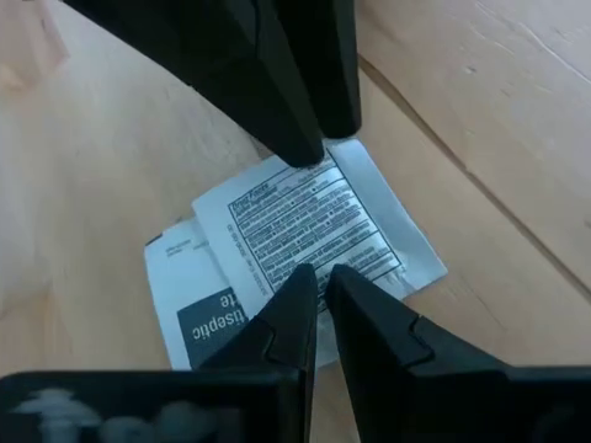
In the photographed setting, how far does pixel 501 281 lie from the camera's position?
0.078m

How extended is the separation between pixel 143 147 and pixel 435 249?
0.086 meters

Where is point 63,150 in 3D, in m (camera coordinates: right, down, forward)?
(-0.074, -0.023, 0.128)

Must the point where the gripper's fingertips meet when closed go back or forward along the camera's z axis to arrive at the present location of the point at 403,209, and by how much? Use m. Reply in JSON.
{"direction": "back", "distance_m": 0.020}

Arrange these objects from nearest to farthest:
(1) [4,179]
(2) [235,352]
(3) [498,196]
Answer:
(2) [235,352], (3) [498,196], (1) [4,179]

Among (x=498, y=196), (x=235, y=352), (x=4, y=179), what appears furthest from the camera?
(x=4, y=179)

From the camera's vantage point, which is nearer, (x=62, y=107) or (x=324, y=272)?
(x=324, y=272)

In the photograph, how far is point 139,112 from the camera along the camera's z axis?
122mm

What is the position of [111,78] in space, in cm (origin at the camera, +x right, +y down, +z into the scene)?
(-6.0, -4.7, 13.0)

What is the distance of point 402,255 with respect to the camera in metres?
0.086

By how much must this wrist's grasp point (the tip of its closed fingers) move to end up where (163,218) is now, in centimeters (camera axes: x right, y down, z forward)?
(-4.8, -1.9, 0.4)

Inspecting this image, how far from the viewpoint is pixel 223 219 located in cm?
10.2

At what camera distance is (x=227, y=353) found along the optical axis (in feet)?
0.202

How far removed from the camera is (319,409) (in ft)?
0.287

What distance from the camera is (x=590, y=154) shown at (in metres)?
0.081

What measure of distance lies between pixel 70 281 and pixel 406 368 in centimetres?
9.9

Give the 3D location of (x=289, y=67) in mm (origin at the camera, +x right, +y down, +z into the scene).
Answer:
(-1, -34, 89)

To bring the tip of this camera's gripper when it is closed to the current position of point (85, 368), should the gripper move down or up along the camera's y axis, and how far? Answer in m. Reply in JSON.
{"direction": "down", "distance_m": 0.022}

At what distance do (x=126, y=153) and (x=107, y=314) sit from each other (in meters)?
0.047

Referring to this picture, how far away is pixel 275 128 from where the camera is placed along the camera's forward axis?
9.4cm

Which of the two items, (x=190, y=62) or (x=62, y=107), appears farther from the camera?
(x=62, y=107)

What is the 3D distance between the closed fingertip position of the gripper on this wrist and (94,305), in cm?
6.7

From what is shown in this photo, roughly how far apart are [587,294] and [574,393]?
0.156 ft

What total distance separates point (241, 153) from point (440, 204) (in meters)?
0.051

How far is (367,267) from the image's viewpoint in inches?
3.48

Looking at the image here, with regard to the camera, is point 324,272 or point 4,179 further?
point 4,179

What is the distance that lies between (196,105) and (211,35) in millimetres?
42
